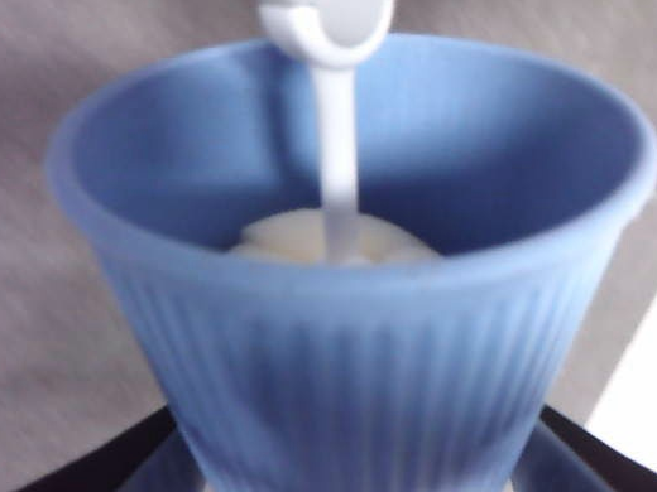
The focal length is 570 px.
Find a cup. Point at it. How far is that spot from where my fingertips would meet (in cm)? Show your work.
Where the fingertips would meet: at (359, 398), depth ≈ 13.4 cm
Cup: at (363, 316), depth ≈ 5.5 cm
Ahead = object depth − fingertip depth = 5.5 − 13.4 = -7.9 cm
Right of the fingertips ≈ 0.0 cm
Down from the fingertips ≈ -2.3 cm
Straight-line distance = √(ahead² + right² + down²) = √((-7.9)² + 0.0² + (-2.3)²) = 8.2 cm
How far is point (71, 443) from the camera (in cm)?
20.0
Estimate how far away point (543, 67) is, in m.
0.10
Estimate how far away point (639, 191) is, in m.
0.07
